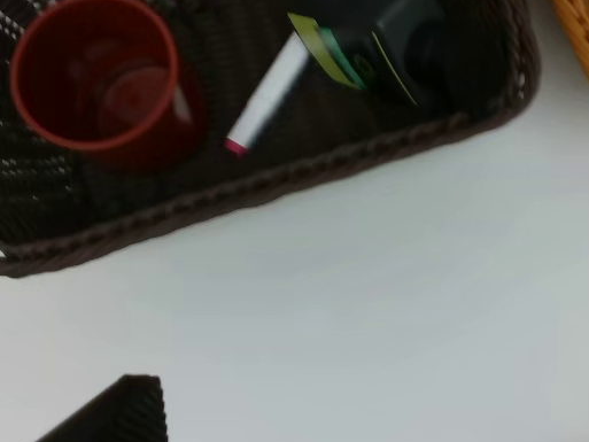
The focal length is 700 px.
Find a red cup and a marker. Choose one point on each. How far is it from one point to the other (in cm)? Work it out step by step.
Red cup: pixel (100, 85), depth ~ 40.9 cm
Marker: pixel (292, 60), depth ~ 40.9 cm
Difference in the image plane ~ 11.2 cm
Depth difference = 40.9 - 40.9 = 0.0 cm
Distance = sqrt(difference in the image plane**2 + depth difference**2) = sqrt(11.2**2 + 0.0**2) = 11.2 cm
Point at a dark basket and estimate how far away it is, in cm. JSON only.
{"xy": [70, 211], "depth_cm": 40.5}
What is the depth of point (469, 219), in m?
0.433
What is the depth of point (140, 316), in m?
0.436
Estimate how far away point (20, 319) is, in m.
0.440
